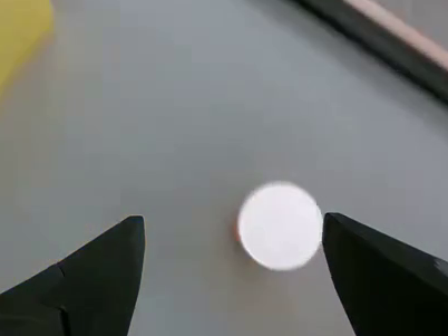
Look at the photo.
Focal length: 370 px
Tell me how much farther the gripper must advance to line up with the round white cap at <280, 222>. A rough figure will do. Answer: Approx. 0.08 metres.
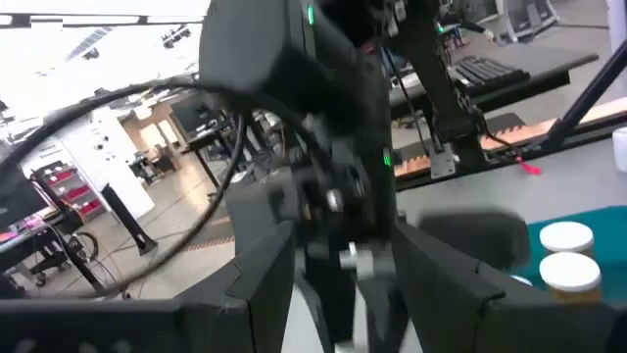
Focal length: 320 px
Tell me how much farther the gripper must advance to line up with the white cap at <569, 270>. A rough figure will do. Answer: Approx. 0.15 metres.
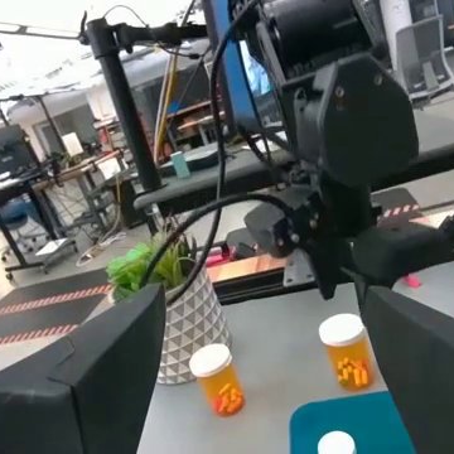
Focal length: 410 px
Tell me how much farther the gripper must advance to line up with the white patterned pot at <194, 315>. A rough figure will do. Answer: Approx. 0.33 metres.
